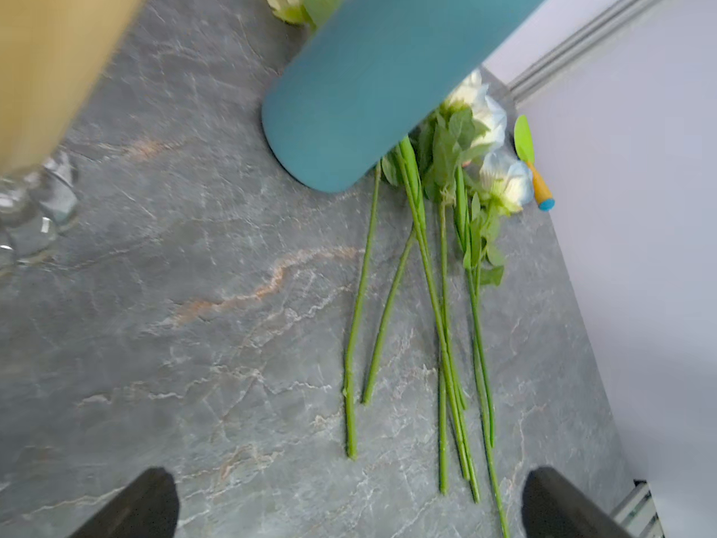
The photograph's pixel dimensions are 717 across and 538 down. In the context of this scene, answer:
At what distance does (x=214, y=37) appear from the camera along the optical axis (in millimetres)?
303

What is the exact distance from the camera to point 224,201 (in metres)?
0.264

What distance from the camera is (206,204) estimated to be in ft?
0.831

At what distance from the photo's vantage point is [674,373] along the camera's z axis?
600mm

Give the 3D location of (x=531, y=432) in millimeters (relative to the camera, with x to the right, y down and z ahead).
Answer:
(195, 174, 442)

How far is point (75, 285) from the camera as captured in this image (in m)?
0.189

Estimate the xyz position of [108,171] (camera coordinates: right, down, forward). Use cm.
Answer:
(-14.6, -5.3, 21.7)

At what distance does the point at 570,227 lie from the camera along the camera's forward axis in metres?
0.719

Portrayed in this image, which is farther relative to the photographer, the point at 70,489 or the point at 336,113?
the point at 336,113

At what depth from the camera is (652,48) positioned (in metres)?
0.674

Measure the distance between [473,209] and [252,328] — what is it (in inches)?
12.98

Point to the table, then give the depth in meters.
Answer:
(147, 348), 0.203 meters

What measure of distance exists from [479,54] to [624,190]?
1.917ft

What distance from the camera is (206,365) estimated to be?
0.725 feet

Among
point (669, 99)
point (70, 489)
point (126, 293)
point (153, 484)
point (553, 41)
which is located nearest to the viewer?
point (153, 484)

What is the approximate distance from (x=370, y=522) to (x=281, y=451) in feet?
0.279

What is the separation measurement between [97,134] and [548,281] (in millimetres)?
611

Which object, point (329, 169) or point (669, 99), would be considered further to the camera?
point (669, 99)
